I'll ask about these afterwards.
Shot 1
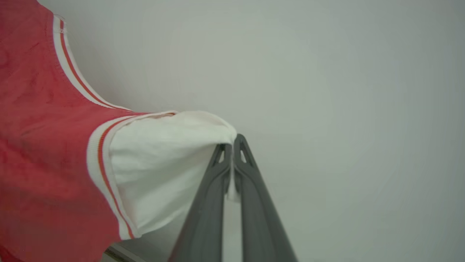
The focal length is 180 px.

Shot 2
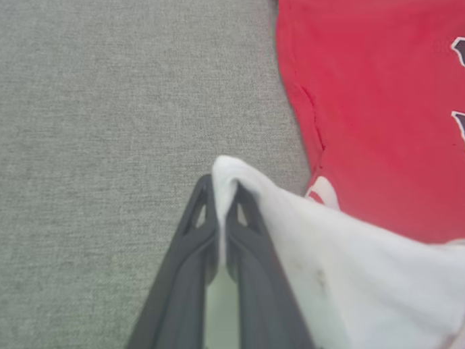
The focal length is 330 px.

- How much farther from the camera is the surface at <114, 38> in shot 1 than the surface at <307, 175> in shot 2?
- 9.9 cm.
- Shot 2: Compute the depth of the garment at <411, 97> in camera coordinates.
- Around 20.6 cm.
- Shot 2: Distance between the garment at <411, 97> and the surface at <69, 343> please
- Around 22.3 cm.
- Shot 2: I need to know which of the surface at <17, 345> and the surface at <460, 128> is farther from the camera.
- The surface at <460, 128>.
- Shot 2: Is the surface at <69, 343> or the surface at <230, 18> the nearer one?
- The surface at <69, 343>.
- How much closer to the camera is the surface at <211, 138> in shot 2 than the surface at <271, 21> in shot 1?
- 4.3 cm.
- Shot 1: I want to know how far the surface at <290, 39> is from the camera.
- Around 21.7 cm.
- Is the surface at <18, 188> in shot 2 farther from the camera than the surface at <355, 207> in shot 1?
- No.
